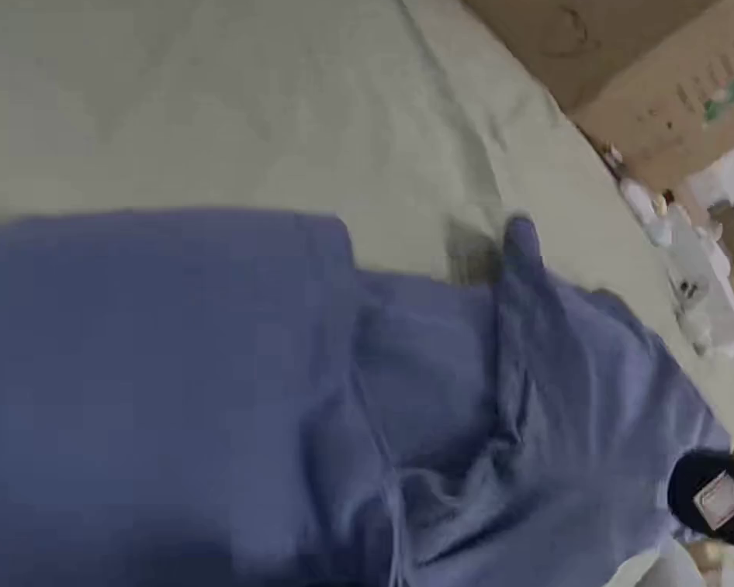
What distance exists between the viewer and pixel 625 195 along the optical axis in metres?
0.622

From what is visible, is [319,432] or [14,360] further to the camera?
[319,432]

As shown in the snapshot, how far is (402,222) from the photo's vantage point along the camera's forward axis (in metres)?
0.219

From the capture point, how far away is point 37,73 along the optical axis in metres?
0.153

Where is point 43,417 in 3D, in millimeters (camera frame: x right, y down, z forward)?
(-73, 24, 78)

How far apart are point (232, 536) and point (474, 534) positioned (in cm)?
8.0

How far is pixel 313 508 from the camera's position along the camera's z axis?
105 mm

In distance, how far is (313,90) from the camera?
250 millimetres

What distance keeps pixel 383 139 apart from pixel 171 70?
12.3 cm

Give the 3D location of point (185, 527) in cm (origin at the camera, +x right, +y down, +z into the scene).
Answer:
(-4.2, 5.3, 8.6)

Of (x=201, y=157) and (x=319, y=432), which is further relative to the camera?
(x=201, y=157)

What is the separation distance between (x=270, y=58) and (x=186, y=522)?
0.256 meters

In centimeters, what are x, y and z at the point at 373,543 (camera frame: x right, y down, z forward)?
(0.3, 6.5, 10.2)

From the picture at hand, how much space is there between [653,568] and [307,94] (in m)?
0.367

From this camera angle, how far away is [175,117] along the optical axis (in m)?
0.178

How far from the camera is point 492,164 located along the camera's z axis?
0.330 m

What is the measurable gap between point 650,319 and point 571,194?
0.150 meters

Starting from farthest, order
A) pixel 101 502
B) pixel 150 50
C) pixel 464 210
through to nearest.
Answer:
pixel 464 210 → pixel 150 50 → pixel 101 502

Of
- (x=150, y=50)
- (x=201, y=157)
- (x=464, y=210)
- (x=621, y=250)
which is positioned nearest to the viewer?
(x=201, y=157)

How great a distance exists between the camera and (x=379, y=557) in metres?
0.100

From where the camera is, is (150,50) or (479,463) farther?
(150,50)

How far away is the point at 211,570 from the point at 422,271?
0.156 m

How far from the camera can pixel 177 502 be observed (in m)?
0.087
